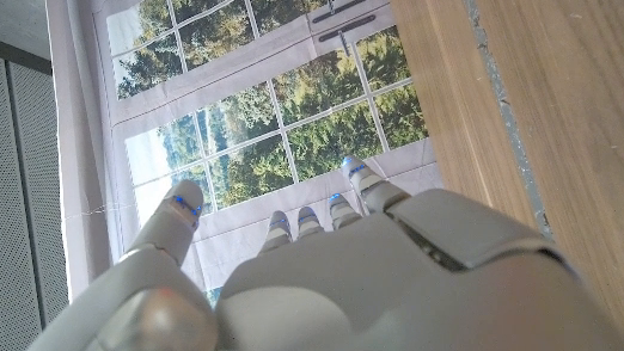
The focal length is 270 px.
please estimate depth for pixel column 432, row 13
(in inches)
15.3 inches
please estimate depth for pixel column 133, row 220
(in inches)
24.7 inches
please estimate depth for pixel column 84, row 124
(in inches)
26.3 inches
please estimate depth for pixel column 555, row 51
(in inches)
8.1 inches
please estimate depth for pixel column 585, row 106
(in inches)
7.6 inches
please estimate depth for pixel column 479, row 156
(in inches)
14.2 inches
